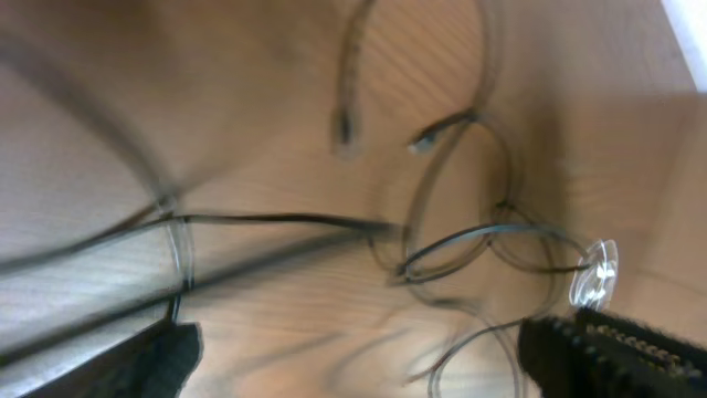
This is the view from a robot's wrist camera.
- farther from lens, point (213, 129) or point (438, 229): point (438, 229)
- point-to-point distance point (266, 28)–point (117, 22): 7.5 centimetres
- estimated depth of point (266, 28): 20.8 centimetres
